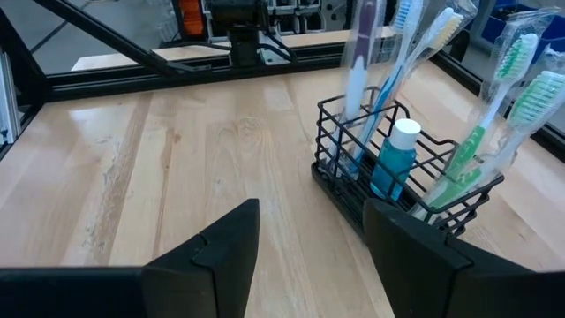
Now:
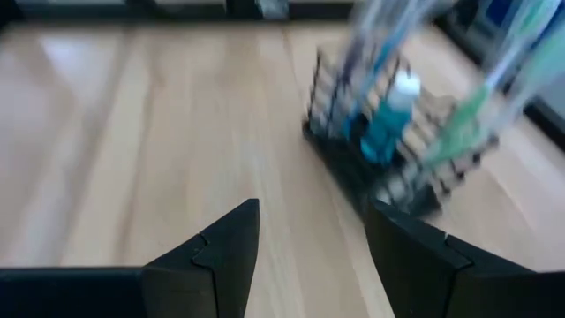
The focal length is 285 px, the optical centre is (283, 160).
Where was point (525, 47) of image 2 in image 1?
[514, 87]
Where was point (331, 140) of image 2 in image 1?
[340, 182]
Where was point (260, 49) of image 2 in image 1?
[266, 98]
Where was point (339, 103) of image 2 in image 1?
[344, 148]
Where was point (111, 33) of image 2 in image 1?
[129, 96]
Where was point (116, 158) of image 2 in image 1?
[137, 216]
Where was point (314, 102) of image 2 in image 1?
[320, 148]
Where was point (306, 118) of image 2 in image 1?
[315, 161]
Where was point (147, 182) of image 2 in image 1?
[167, 237]
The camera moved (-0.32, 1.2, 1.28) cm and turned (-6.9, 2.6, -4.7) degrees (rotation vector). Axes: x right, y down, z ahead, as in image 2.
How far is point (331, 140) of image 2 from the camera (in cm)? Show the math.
Match in image 1: (340, 182)
Lens distortion: small
Without the rotation = (340, 182) rotated by (6.9, -2.6, 4.7) degrees = (326, 152)
Disparity in y = 152 − 140 = 12 px
Pixels from centre = 152 − 160 = -8 px
Depth = (focal length × move down − pixels from centre × move ahead) / disparity = (285 × 1.2 − (-8) × 1.28) / 12 = (342 − (-10.24)) / 12 = 352.24 / 12 = 29.4 cm
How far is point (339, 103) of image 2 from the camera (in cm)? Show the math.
Match in image 1: (344, 148)
Lens distortion: small
Without the rotation = (344, 148) rotated by (6.9, -2.6, 4.7) degrees = (333, 118)
Disparity in y = 118 − 103 = 15 px
Pixels from centre = 118 − 160 = -42 px
Depth = (focal length × move down − pixels from centre × move ahead) / disparity = (285 × 1.2 − (-42) × 1.28) / 15 = (342 − (-53.76)) / 15 = 395.76 / 15 = 26.4 cm
